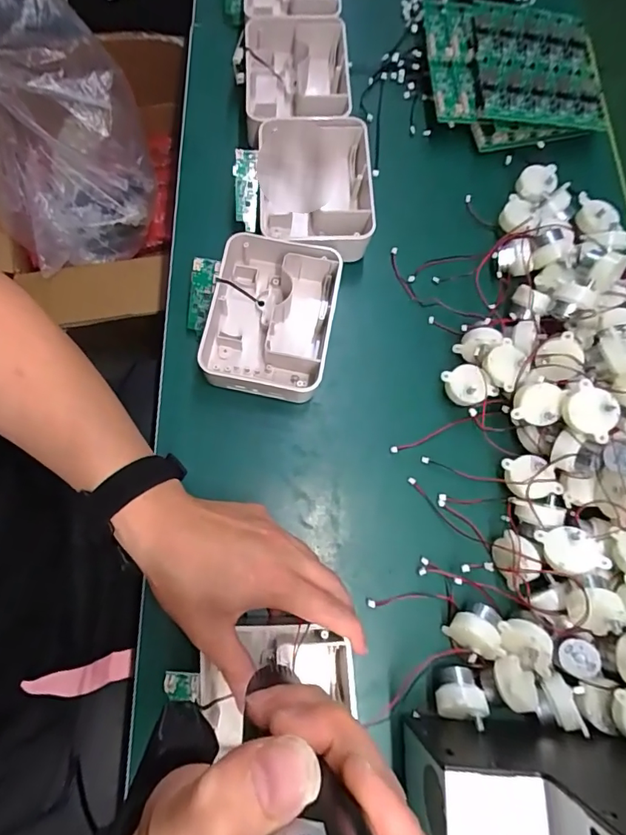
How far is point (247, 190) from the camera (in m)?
0.43
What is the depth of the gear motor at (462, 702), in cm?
32.5
